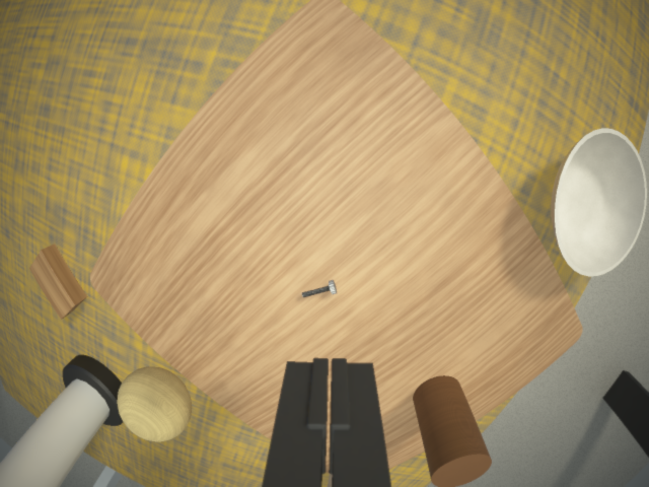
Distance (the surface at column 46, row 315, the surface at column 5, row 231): 4.2 inches
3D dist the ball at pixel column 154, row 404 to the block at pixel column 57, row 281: 5.5 inches
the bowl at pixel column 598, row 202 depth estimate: 7.0 inches
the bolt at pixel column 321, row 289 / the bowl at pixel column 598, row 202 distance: 8.8 inches
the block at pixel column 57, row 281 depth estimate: 8.2 inches
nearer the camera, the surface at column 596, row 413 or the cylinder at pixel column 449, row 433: The cylinder at pixel column 449, row 433
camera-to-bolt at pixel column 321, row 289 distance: 8.1 inches
